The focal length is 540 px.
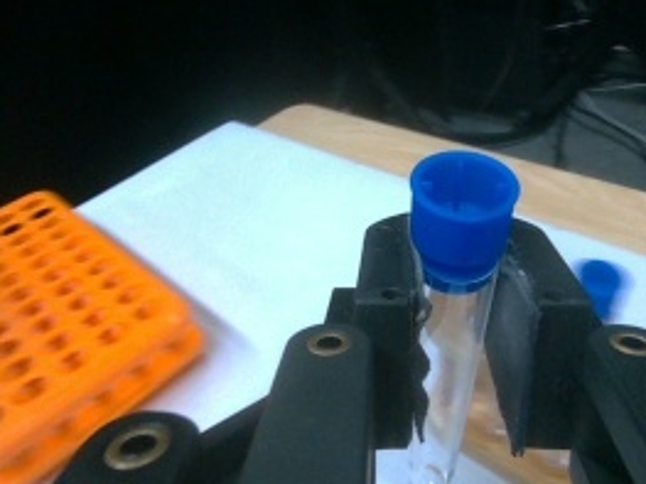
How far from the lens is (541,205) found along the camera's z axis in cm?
41.9

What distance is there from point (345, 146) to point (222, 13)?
95.0 cm

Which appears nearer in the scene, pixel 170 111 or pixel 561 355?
pixel 561 355

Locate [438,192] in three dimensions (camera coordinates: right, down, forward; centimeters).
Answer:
(1.5, -0.6, 6.8)

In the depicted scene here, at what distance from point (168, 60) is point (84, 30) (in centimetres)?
20.4

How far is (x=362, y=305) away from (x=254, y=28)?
1501 mm

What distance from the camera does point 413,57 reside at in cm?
153.0

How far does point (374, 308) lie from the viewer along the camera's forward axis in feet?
0.234

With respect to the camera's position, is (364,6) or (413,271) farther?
(364,6)

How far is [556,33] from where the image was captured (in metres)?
1.521

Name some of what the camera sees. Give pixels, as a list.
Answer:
- blue cap (465,210)

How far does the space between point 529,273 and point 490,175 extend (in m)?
0.018

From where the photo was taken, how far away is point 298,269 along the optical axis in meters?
0.397

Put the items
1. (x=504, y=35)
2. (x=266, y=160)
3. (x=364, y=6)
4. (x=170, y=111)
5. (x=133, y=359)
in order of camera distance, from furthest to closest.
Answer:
(x=364, y=6)
(x=504, y=35)
(x=170, y=111)
(x=266, y=160)
(x=133, y=359)

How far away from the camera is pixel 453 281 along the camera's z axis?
7.0cm

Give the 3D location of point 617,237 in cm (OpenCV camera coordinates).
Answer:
(21.8, -0.3, 37.0)

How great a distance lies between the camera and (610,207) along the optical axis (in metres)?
0.397

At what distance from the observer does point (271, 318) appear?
36.5 cm
